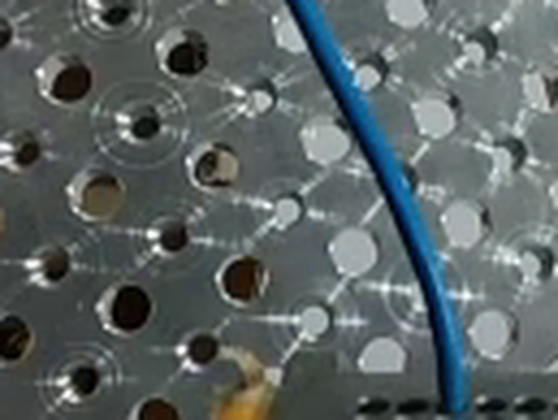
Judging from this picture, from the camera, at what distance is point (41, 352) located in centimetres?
22.5

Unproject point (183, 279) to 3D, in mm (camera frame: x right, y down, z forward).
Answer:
(-16, 12, 226)

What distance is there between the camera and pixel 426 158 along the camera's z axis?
227 millimetres

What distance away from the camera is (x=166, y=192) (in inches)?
8.93

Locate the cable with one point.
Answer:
[339, 71]

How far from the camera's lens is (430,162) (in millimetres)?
226

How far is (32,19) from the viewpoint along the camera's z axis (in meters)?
0.230

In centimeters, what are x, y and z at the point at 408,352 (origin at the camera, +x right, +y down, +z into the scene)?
(2.2, 2.5, 22.4)

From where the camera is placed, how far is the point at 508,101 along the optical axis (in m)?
0.228

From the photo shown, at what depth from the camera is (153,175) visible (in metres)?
0.227

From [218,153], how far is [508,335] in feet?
0.196

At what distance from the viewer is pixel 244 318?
0.225 meters

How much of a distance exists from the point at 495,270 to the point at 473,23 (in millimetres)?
44
